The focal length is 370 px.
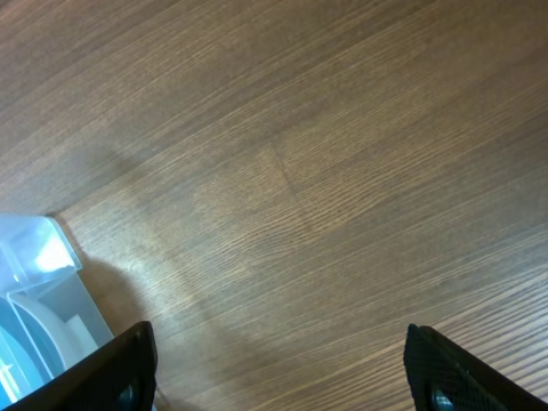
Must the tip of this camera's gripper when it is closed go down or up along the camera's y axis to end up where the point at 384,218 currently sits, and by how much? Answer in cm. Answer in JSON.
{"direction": "up", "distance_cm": 2.2}

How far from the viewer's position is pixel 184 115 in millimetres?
376

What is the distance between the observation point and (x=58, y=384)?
0.06 metres

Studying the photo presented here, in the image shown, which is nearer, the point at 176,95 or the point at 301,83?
the point at 301,83

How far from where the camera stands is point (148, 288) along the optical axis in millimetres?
386

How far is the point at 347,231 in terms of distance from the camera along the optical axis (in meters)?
0.34

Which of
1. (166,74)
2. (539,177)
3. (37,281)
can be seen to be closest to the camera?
(539,177)

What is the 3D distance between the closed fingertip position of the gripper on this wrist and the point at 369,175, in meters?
0.27

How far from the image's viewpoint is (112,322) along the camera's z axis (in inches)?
15.55

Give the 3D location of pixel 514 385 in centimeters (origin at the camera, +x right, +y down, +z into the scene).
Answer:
(4.1, 3.1, 6.1)

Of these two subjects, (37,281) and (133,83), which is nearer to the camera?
(37,281)

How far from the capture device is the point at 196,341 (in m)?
0.38

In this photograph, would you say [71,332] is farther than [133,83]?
No

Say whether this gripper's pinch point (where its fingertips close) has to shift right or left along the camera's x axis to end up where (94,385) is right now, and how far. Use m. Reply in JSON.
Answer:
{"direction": "left", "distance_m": 0.035}

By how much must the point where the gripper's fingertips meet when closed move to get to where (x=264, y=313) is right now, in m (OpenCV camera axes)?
(-0.013, 0.070, 0.267)

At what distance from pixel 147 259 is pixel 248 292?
111 millimetres

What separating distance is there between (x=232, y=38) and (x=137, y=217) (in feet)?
0.67

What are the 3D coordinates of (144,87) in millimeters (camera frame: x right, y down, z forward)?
(-132, -121, 384)

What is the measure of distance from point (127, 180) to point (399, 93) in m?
0.28

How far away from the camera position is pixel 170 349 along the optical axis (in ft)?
1.25

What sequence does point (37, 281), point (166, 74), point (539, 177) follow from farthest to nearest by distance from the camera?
point (166, 74), point (37, 281), point (539, 177)

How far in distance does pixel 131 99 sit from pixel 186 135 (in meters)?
0.07

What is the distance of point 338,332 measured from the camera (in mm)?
347

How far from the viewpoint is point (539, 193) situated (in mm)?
310

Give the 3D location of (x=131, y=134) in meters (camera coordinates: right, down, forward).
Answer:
(-0.146, -0.074, 0.388)

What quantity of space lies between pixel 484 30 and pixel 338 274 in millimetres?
256

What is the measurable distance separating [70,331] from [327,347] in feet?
0.79
